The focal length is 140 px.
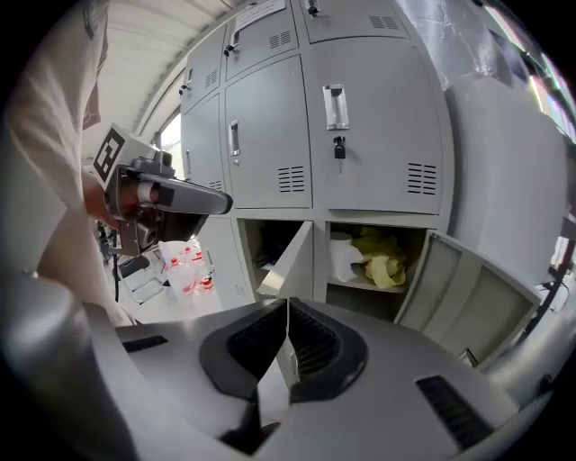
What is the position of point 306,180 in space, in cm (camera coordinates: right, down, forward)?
(3.9, -12.0, 30.9)

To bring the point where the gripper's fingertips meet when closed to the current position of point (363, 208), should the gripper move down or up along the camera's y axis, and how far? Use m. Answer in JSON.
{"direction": "up", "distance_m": 0.102}

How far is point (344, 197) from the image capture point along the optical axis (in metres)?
0.275

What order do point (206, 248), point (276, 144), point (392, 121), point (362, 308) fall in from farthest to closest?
point (206, 248), point (362, 308), point (276, 144), point (392, 121)

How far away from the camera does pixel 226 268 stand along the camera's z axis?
1.876ft

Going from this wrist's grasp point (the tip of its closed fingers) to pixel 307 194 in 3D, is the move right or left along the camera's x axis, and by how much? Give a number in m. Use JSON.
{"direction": "right", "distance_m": 0.049}

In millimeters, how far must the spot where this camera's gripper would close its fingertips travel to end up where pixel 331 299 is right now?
580

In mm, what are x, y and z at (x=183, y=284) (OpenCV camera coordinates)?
(-1057, 522, 1098)

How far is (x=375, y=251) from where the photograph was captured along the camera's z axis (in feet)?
1.361

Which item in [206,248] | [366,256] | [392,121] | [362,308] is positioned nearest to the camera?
[392,121]

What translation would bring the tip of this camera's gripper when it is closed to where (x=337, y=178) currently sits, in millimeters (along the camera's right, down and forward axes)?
(106, -164, 162)

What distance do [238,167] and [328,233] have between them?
324 mm

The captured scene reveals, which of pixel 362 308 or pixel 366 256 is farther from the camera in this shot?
pixel 362 308

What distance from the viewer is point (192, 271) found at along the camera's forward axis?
1162 millimetres

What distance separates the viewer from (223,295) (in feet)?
2.254

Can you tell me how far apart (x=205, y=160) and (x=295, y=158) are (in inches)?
14.04

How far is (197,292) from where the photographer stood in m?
0.760

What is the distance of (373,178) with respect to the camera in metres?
0.239

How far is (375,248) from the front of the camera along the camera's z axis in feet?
1.409

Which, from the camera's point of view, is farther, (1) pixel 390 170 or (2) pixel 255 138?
(2) pixel 255 138

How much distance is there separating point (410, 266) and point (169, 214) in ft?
2.034

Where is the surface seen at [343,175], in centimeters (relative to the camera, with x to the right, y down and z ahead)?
(11.1, -11.7, 26.0)

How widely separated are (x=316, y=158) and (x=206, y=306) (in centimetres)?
101.3

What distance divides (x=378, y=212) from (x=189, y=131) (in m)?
0.735

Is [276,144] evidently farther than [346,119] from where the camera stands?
Yes

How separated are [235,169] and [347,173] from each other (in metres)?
0.321

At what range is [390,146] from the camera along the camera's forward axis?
0.205 meters
